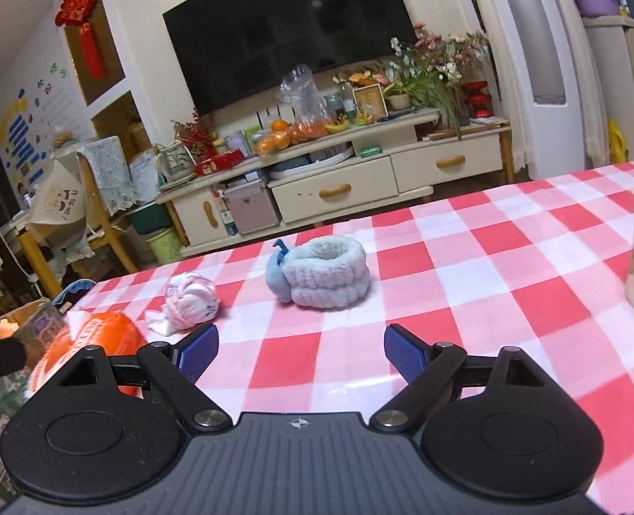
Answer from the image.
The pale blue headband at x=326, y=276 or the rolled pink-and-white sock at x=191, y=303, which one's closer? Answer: Comparing the rolled pink-and-white sock at x=191, y=303 with the pale blue headband at x=326, y=276, the nearer to the camera is the pale blue headband.
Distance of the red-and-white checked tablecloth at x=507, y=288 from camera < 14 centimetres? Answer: No
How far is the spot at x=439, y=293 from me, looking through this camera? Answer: In this image, the depth of the spot at x=439, y=293 is roughly 23.9 centimetres.
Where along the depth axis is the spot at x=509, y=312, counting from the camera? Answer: Along the camera's viewing axis, the spot at x=509, y=312 is 19.4 centimetres out.
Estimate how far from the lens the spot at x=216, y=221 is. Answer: From the lens, the spot at x=216, y=221 is about 144.3 centimetres away.
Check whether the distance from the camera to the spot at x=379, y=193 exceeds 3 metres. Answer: No
